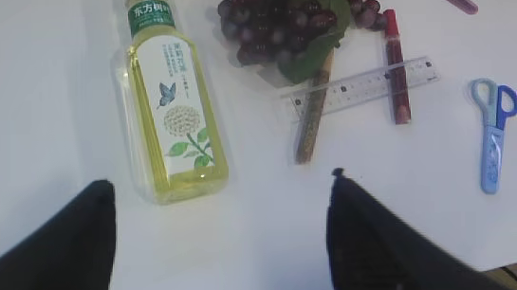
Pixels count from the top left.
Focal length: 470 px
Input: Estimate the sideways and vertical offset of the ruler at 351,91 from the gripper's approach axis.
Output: Right: 13.4 centimetres, down: 9.6 centimetres.
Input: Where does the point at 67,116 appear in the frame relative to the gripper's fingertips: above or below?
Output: Above.
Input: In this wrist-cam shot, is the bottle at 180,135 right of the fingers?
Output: No.
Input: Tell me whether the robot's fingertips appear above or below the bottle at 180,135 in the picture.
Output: Below.
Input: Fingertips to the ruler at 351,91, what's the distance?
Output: Around 37.4 centimetres.
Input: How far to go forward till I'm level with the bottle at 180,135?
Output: Around 21.8 centimetres.
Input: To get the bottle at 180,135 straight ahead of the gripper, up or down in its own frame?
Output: Down.
